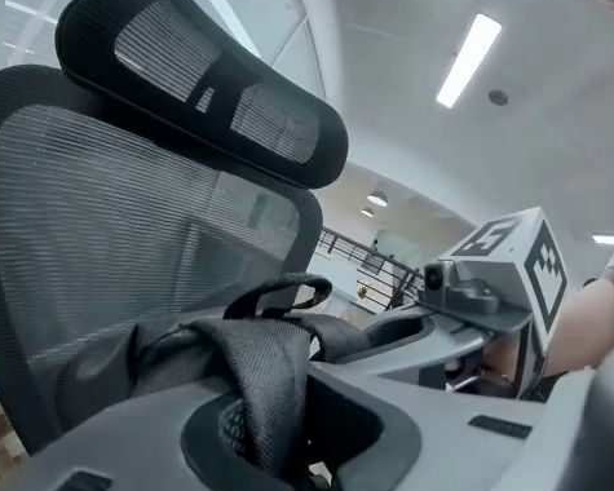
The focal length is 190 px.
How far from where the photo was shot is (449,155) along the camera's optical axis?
8.449ft

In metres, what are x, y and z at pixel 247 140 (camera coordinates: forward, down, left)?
(0.234, -0.138, 0.075)

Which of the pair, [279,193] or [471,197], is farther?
[471,197]

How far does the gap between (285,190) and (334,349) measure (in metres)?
0.293

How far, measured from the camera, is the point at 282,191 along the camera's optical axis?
344 millimetres

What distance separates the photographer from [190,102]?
170mm

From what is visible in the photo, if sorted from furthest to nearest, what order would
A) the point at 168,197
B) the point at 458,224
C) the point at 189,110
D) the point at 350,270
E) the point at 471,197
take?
1. the point at 458,224
2. the point at 471,197
3. the point at 350,270
4. the point at 168,197
5. the point at 189,110

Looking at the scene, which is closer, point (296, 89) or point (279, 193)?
point (296, 89)

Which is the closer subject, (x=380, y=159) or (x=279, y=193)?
(x=279, y=193)

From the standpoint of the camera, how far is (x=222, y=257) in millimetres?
294

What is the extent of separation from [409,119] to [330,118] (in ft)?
10.722

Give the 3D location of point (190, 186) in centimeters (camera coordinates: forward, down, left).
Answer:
(23.5, -8.2, 15.4)

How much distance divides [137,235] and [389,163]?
10.905 ft

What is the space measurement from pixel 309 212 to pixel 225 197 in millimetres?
168

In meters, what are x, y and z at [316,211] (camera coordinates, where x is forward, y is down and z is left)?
(0.392, -0.069, -0.018)

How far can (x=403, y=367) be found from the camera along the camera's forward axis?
0.287 ft

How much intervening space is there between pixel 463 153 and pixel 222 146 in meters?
3.635

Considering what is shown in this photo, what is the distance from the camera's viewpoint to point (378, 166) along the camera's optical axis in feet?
9.598

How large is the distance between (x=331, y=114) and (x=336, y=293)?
68.5 cm

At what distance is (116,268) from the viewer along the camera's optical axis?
17.9cm

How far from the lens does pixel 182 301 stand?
25.7cm

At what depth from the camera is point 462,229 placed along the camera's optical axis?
4.029 m

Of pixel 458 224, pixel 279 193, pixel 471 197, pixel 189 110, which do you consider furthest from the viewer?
pixel 458 224
